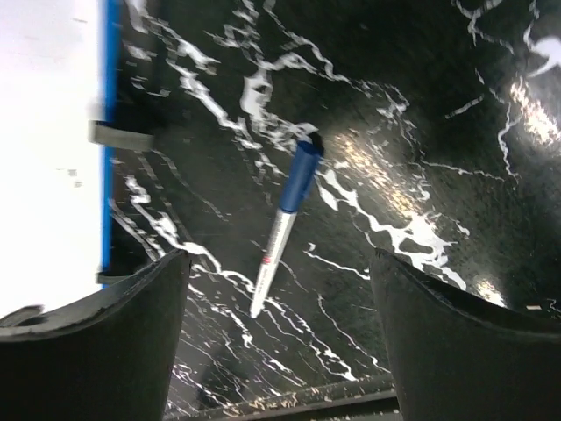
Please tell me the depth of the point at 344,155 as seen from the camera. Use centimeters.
17.7 cm
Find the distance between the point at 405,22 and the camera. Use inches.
5.3 in
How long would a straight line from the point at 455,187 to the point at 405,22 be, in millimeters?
77 mm
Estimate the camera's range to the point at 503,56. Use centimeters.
12.9 cm
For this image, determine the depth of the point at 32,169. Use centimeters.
20.9 cm
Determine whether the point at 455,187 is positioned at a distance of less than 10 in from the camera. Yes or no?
yes
